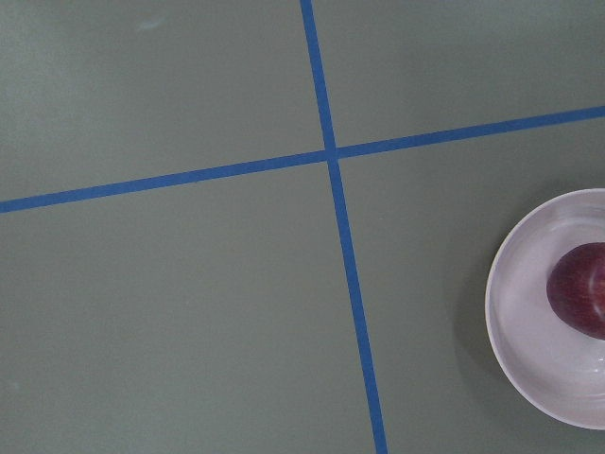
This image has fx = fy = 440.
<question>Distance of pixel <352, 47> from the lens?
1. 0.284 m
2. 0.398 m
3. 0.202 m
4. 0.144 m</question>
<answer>2</answer>
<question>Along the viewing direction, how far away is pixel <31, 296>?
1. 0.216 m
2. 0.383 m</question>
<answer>2</answer>
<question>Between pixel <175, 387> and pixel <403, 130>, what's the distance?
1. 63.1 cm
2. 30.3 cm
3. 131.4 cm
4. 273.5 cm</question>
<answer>2</answer>
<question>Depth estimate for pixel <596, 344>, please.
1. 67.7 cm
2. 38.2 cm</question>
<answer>2</answer>
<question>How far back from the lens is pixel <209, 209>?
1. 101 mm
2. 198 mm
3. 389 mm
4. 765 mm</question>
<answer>3</answer>
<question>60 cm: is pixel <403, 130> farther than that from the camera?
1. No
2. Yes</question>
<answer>1</answer>
